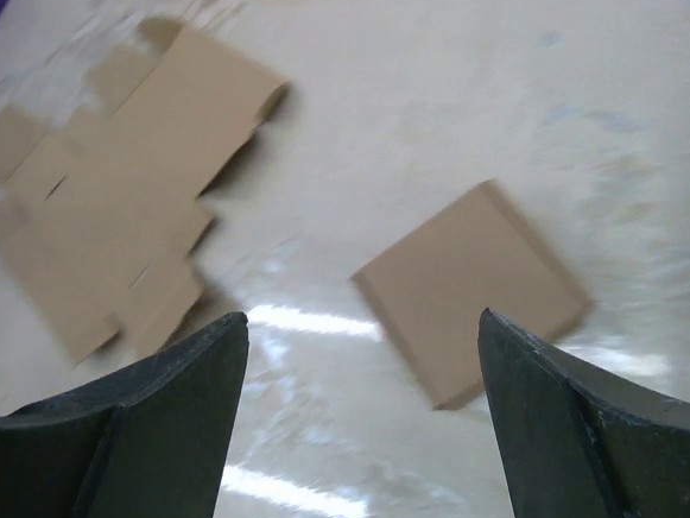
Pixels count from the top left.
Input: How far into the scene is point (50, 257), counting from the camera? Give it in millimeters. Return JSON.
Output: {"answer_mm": 504}
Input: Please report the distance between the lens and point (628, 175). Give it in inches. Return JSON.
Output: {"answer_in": 12.7}
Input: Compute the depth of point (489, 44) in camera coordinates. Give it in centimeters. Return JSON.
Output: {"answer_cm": 39.2}
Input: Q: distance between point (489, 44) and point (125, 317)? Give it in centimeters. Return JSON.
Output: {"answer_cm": 41.0}
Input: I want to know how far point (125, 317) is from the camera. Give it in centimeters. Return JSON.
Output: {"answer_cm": 44.5}
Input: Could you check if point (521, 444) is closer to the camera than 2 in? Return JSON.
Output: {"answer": false}
